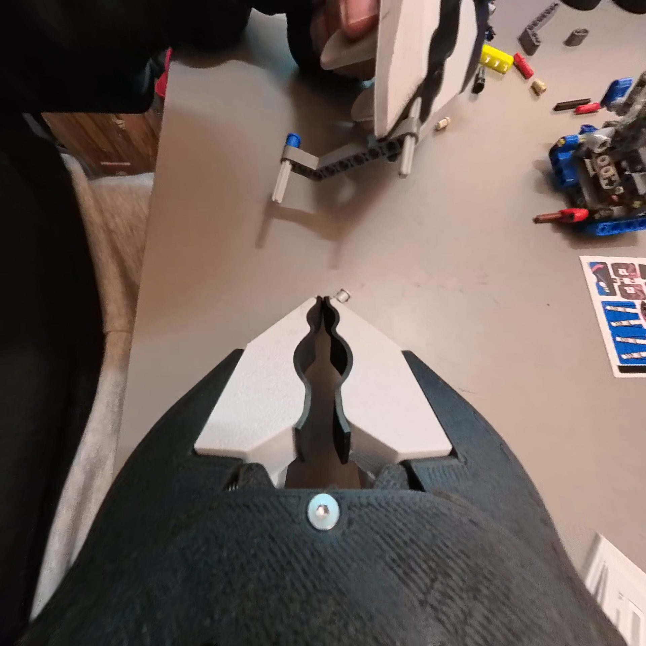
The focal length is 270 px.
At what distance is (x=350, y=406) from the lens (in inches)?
2.93

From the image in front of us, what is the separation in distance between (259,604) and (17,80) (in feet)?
1.08

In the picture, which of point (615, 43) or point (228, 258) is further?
point (615, 43)

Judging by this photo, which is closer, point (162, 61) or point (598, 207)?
point (598, 207)

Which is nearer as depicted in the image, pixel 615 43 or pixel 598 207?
pixel 598 207

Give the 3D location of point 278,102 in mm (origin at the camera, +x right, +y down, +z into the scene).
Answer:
(-32, -157, 193)

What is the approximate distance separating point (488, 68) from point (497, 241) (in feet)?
0.54

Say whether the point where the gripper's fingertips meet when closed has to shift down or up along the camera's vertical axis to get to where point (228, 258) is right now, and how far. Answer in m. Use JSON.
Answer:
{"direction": "up", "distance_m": 0.023}

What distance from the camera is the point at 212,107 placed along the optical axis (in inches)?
7.33

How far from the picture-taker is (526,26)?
241 millimetres

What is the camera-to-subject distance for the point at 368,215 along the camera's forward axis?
175 mm

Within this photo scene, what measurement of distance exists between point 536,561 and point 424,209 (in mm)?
179

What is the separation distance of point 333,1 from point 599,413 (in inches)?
10.80

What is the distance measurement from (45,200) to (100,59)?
10.2 cm

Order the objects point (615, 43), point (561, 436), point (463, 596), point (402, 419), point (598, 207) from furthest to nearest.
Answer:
point (615, 43), point (598, 207), point (561, 436), point (402, 419), point (463, 596)

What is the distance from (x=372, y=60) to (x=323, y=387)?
20.6 centimetres

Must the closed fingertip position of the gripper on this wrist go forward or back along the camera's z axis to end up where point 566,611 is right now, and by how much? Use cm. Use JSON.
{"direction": "back", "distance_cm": 11.3}

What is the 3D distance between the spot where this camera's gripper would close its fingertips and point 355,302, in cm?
2.0

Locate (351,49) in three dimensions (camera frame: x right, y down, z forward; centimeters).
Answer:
(1.3, -12.7, 12.5)

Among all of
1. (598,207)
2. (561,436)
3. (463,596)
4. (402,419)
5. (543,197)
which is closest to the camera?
(463,596)

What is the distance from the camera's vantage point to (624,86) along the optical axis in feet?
0.55

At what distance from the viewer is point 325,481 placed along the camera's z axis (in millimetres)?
132

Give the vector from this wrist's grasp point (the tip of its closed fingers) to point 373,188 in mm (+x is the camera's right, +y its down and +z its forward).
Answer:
(34, -75, 28)

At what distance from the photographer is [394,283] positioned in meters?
0.16

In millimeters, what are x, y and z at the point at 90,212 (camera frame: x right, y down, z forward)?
(-184, -88, 214)

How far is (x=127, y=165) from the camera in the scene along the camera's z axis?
0.79 m

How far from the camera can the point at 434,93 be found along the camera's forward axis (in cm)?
12.0
